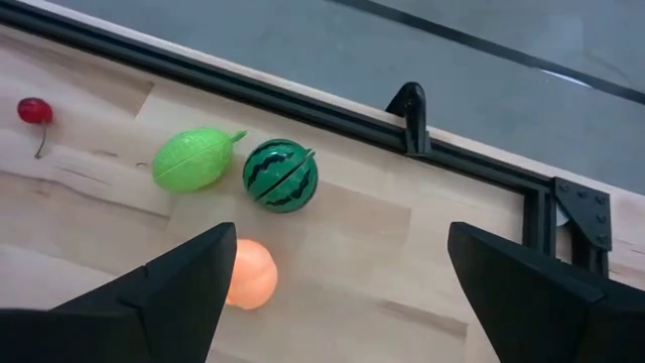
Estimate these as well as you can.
Which way should the cherry at (34, 111) be pushed to move it toward the middle of the photo, left or right?
(a) right
(b) left
-> (a)
Does dragging the cherry at (34, 111) rightward take it away from the middle of the image?
(a) no
(b) yes
-> (a)
